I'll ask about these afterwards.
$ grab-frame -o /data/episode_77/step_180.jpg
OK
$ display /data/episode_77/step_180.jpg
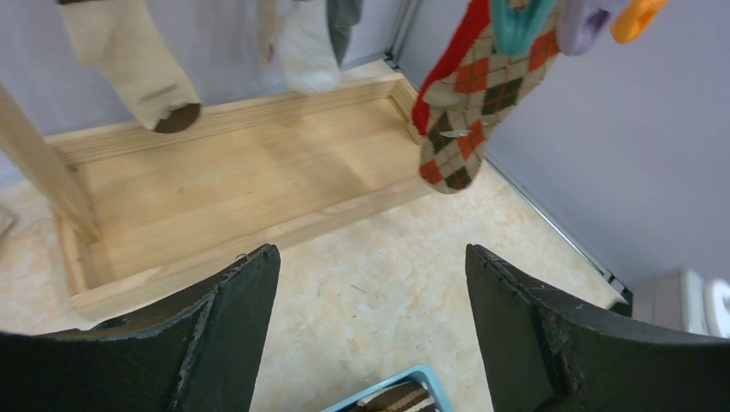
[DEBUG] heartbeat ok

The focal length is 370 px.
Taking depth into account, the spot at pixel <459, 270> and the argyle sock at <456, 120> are 283 mm apart.
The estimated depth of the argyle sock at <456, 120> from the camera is 375 mm.
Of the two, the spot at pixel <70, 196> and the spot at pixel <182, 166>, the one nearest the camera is the spot at pixel <70, 196>.
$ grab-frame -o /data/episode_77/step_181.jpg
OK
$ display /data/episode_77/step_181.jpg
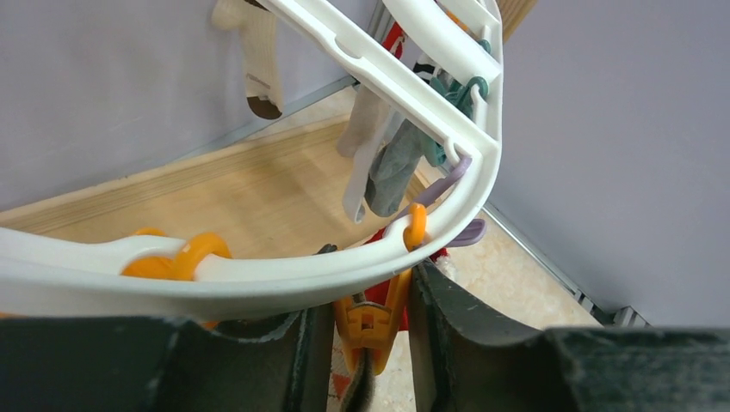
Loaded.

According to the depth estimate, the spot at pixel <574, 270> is 736 mm from the camera.
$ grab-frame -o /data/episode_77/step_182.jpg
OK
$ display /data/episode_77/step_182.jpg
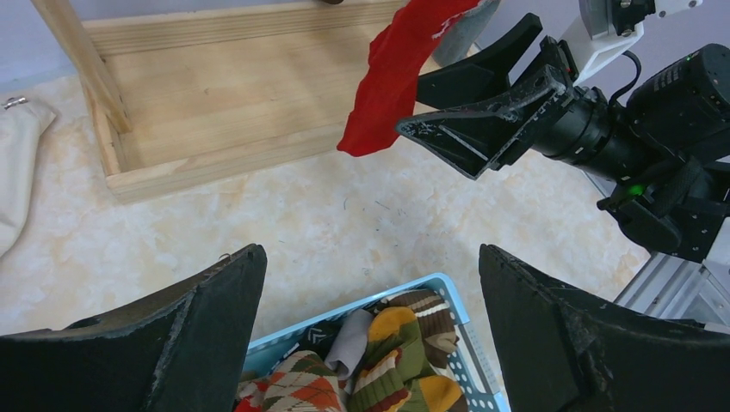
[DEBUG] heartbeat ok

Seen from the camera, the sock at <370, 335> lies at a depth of 385 mm.
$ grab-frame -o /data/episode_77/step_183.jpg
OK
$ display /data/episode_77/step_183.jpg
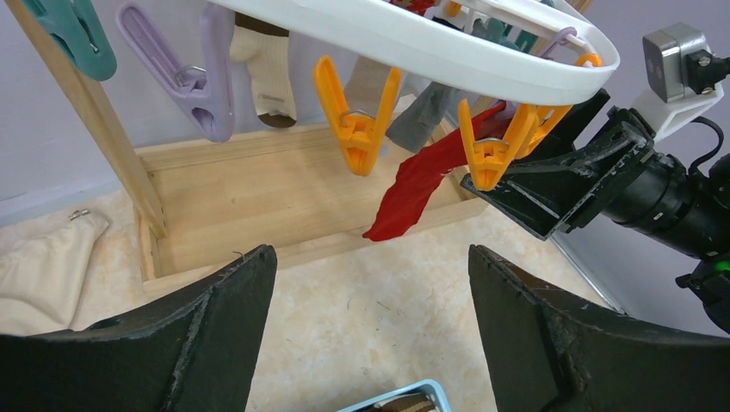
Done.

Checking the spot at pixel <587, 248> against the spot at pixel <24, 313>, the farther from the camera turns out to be the spot at pixel <587, 248>.
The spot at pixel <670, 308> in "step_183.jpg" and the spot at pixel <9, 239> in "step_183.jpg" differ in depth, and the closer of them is the spot at pixel <9, 239> in "step_183.jpg".
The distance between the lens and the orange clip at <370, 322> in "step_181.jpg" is 117 mm.
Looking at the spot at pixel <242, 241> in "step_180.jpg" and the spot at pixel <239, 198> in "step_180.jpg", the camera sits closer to the spot at pixel <242, 241> in "step_180.jpg".
